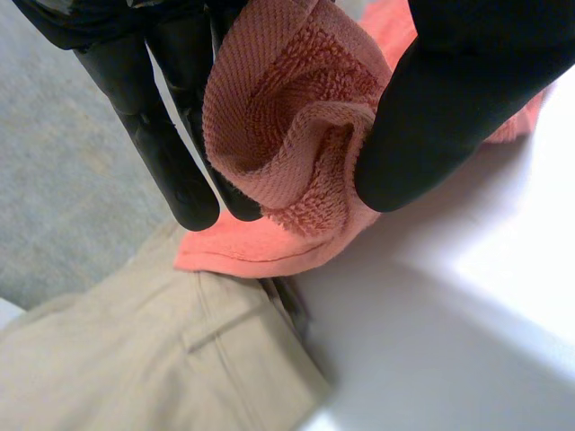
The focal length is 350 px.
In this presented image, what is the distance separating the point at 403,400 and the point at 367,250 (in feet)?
0.31

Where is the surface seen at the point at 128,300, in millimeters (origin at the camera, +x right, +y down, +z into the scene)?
(-127, 65, 277)

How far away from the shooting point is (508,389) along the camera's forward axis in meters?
0.13

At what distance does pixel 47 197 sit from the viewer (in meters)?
0.55

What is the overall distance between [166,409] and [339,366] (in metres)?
0.09

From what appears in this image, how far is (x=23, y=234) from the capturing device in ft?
1.80

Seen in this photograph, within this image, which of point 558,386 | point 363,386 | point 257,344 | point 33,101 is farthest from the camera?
point 33,101

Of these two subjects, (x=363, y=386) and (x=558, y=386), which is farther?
(x=363, y=386)

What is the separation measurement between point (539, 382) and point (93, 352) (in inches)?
9.27

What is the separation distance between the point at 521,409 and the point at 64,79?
64.2 cm

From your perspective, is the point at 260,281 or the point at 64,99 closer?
the point at 260,281

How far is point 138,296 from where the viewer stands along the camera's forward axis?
0.904ft

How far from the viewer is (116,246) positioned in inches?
24.02

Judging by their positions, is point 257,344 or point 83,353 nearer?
point 257,344

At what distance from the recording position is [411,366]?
0.16 metres

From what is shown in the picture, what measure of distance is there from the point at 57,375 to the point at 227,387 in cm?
11.1

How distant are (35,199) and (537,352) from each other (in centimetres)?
64.5

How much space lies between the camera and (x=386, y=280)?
0.20 m

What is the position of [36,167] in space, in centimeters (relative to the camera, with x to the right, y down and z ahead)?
(-38.6, -7.8, 53.6)

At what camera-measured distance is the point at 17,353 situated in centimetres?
23.3

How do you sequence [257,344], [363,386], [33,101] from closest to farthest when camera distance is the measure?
[363,386] < [257,344] < [33,101]

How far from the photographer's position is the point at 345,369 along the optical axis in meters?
0.17

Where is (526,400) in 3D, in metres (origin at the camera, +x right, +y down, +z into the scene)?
(0.084, 0.064, 0.122)
